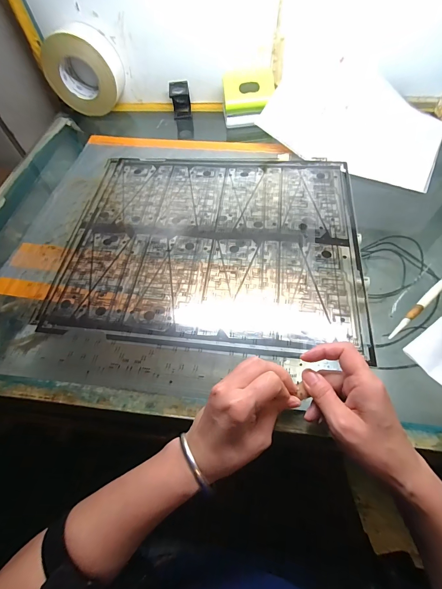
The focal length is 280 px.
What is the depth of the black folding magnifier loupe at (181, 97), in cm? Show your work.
Endpoints: (177, 81), (182, 118)
True size: about 7.9 cm
Size in pixels = sqrt((182 - 177)^2 + (118 - 81)^2) = 37 px
Depth = focal length * true size / size in pixels = 280 * 7.9 / 37 = 59.8 cm
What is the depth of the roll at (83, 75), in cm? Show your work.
Endpoints: (83, 23), (83, 115)
True size: about 18.4 cm
Size in pixels = 115 - 23 = 92 px
Depth = focal length * true size / size in pixels = 280 * 18.4 / 92 = 56.0 cm
